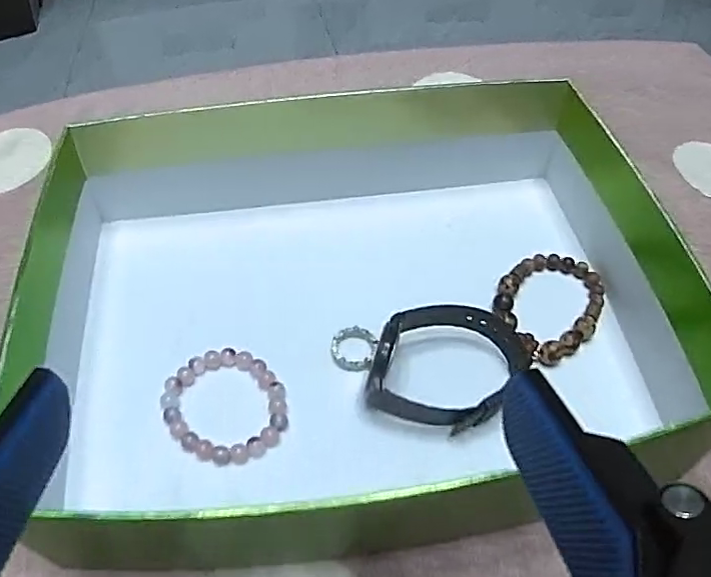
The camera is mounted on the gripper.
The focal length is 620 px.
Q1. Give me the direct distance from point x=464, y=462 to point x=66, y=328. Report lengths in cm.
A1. 19.0

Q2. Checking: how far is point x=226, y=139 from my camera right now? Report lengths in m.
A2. 0.307

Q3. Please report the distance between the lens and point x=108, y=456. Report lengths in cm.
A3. 24.9

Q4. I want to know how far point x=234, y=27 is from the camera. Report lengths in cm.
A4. 138.4

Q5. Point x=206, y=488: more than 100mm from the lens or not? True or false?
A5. True.

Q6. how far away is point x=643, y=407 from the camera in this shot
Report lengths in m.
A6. 0.270

